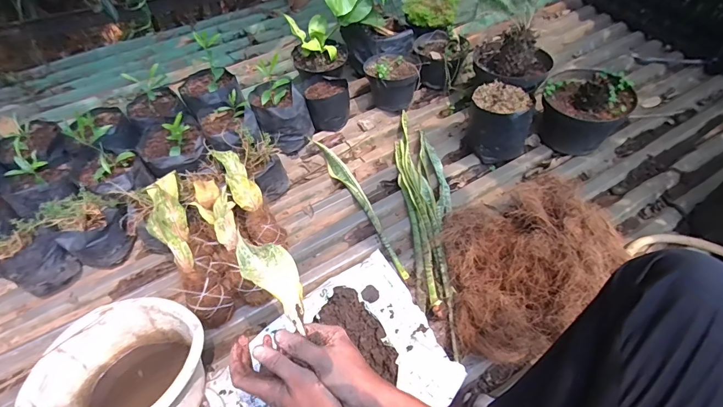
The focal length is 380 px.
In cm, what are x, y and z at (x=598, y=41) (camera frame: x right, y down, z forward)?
(90.0, -61.6, 143.7)

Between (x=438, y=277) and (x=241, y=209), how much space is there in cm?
45.5

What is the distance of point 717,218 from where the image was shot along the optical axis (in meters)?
0.816

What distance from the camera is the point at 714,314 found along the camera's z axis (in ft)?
1.149

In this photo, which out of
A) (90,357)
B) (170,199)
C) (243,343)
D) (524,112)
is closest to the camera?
(243,343)

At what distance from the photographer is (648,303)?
14.43 inches

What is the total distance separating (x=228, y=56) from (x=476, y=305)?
123.3 centimetres

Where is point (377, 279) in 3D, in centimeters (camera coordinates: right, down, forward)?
(3.3, 15.6, 77.2)

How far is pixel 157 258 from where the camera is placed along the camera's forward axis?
91.2cm

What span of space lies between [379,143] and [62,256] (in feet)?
2.705

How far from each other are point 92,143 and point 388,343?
0.783 metres

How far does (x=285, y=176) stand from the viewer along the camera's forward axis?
3.309 ft

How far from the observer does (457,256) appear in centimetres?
76.4

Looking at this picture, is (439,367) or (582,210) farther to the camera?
(582,210)

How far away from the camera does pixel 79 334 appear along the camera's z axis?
24.84 inches

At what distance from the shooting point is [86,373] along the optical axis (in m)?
0.652

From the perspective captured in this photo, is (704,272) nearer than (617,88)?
Yes

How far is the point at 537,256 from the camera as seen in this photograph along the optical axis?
74.2 centimetres

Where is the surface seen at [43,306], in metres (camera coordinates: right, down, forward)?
(-0.705, 0.228, 0.836)

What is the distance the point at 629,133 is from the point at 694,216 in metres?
0.339

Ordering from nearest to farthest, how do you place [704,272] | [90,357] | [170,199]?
[704,272]
[90,357]
[170,199]

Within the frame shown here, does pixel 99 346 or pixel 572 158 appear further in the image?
pixel 572 158

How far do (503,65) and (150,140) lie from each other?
95.9cm
